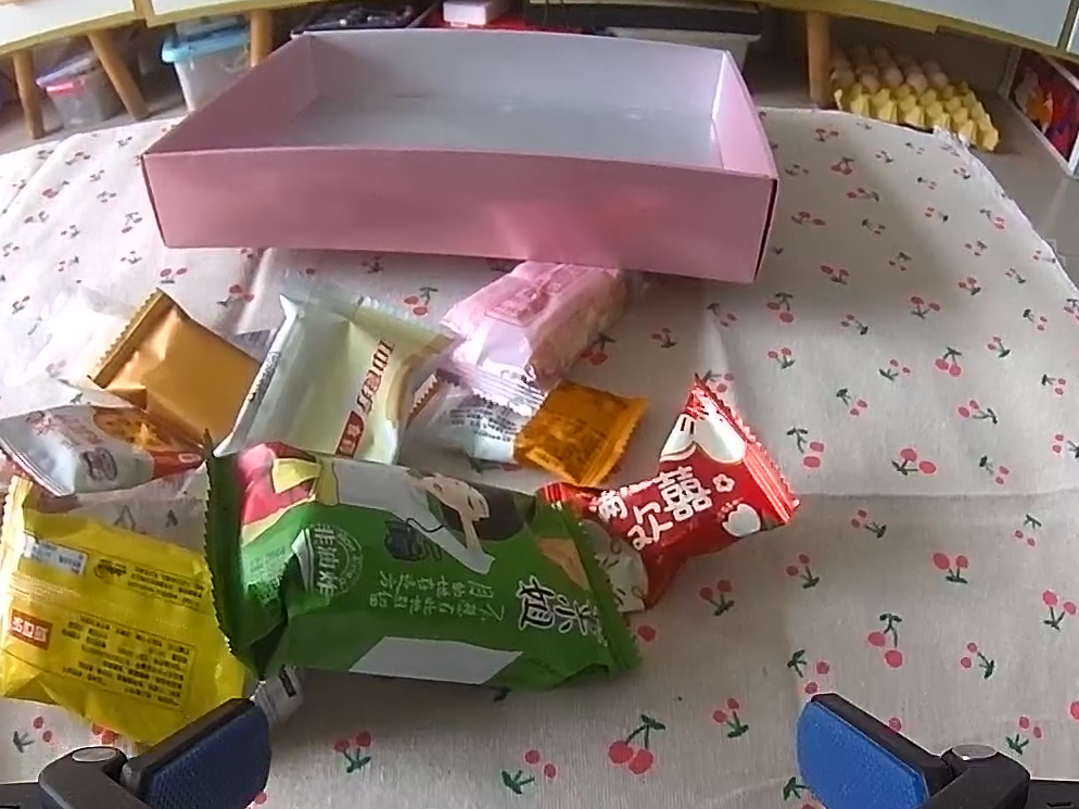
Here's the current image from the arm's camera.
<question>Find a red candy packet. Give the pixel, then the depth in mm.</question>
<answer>x=685, y=500, 222 millimeters</answer>
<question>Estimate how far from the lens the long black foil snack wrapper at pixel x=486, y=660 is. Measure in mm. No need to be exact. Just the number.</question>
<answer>Long black foil snack wrapper not visible</answer>
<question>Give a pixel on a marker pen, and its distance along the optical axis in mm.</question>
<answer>No marker pen in view</answer>
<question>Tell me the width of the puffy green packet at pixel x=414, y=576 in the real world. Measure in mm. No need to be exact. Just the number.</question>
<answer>51</answer>
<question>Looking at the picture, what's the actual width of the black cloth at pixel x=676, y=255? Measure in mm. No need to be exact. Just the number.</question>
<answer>Not visible</answer>
